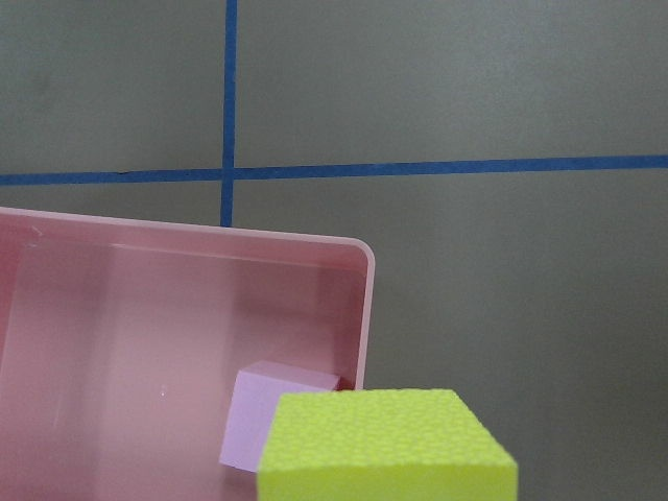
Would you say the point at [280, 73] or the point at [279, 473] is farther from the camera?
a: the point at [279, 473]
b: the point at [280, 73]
b
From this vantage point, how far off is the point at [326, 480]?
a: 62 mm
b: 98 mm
b
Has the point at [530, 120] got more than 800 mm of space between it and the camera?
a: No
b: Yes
a
